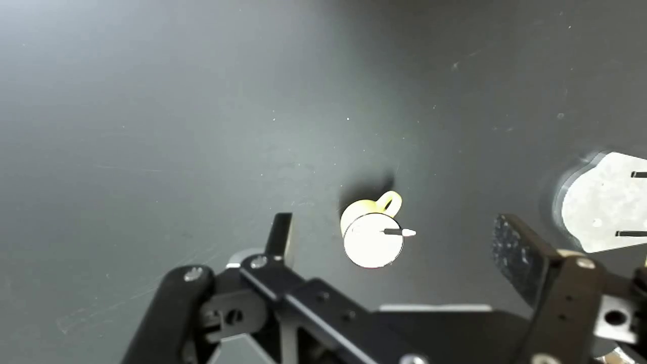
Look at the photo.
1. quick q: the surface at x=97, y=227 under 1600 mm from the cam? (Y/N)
Y
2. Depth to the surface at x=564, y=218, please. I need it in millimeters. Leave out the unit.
656
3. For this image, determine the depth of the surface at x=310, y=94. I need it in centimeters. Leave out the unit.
59.5
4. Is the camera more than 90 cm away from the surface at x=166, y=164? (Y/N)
N
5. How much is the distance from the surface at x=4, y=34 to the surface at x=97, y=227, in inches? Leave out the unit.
12.4
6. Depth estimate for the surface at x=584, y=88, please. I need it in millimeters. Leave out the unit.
623
